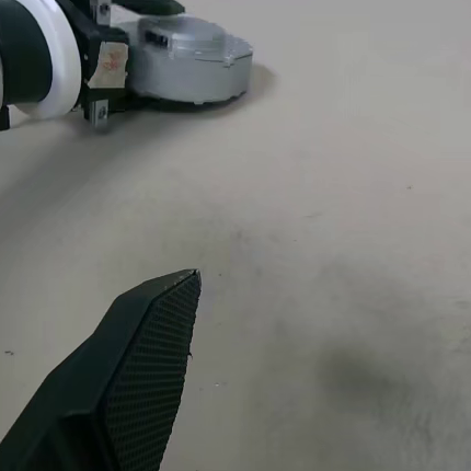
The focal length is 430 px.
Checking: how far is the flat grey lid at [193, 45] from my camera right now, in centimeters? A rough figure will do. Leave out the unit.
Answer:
25
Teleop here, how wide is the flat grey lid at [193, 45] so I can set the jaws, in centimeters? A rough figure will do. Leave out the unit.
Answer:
7
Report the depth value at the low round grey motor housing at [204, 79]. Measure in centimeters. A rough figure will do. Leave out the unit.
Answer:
26
